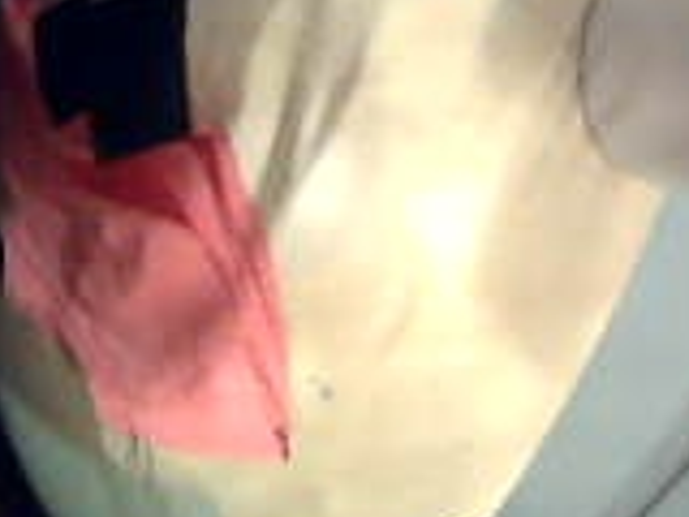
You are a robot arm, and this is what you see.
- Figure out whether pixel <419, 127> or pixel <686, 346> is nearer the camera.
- Pixel <419, 127>
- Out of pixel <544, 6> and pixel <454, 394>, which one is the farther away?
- Pixel <454, 394>
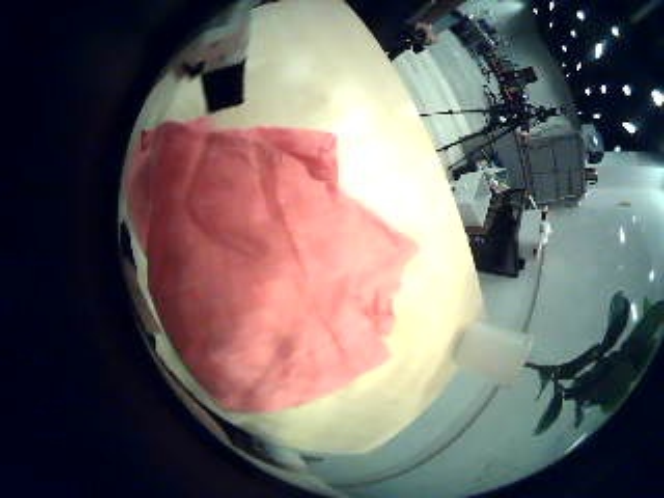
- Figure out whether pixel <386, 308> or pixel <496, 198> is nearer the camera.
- Pixel <386, 308>
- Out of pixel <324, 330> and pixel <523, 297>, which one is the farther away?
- Pixel <523, 297>
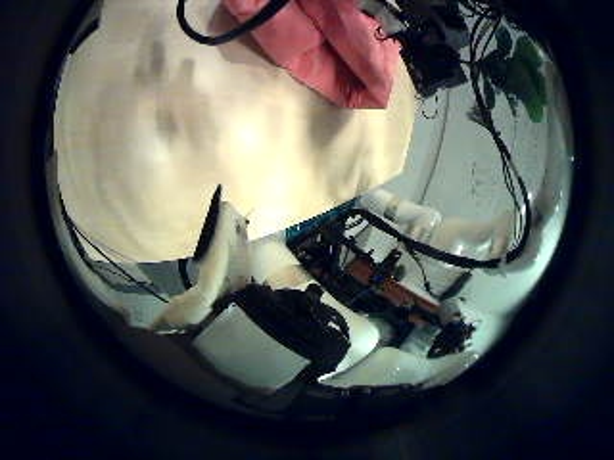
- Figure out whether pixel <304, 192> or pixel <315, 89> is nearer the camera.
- Pixel <315, 89>
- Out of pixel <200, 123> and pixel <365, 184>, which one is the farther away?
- Pixel <365, 184>
